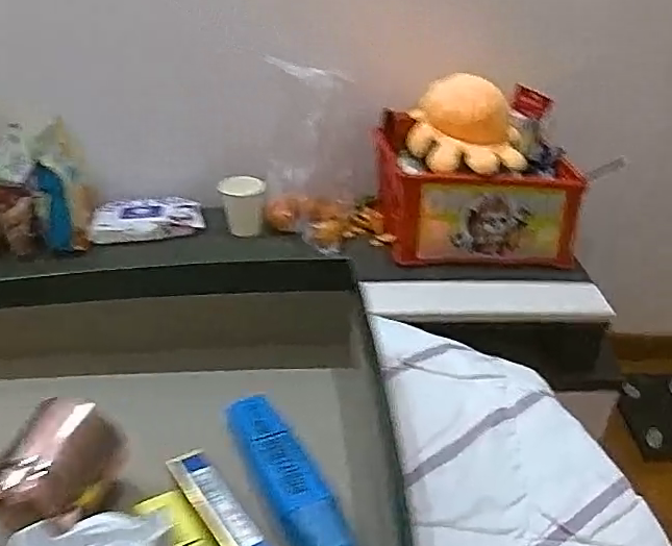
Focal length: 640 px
Operator: Is point 170,303 in front of point 650,457, as seen from the camera? Return a boolean.
Robot: true
Operator: Depth of point 562,92 from the viewer in metres? Number only.
Robot: 1.169
Operator: Given point 458,74 and point 398,351, return the one closer to the camera.
Robot: point 398,351
Operator: Let me know the depth of point 34,296. [metres] Number only.
Robot: 0.324
